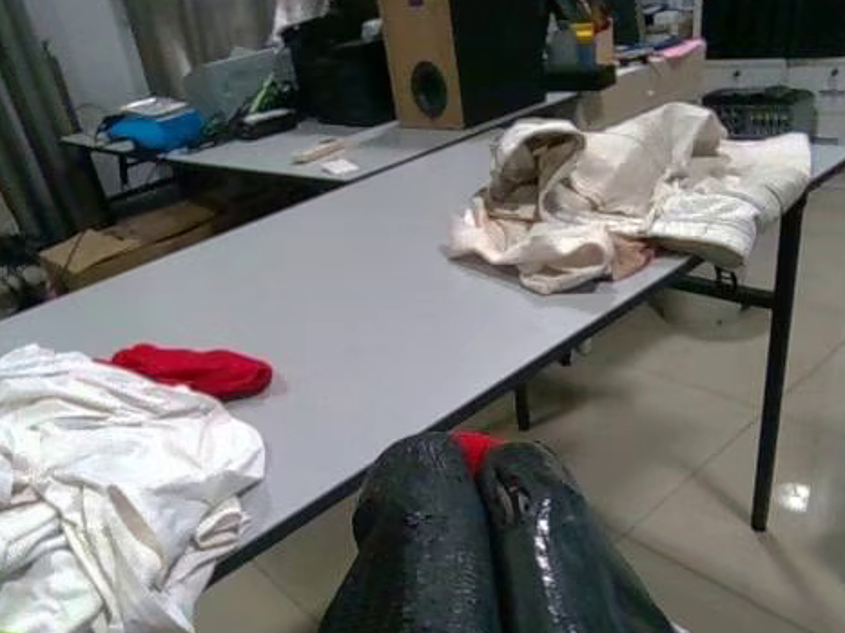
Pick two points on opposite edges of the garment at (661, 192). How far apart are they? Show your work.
True size: about 44.3 cm
Opposite edges: (463, 214), (809, 176)
Apparent size = sqrt((809 - 463)^2 + (214 - 176)^2) = 348 px
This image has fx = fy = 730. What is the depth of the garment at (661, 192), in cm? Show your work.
Distance from the camera = focal length * true size / apparent size = 730 * 44.3 / 348 = 92.9 cm
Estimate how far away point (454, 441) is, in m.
0.089
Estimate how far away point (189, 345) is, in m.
0.840
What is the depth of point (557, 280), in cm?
80.3
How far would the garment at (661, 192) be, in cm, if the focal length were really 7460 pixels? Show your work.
Distance from the camera = focal length * true size / apparent size = 7460 * 44.3 / 348 = 949.6 cm
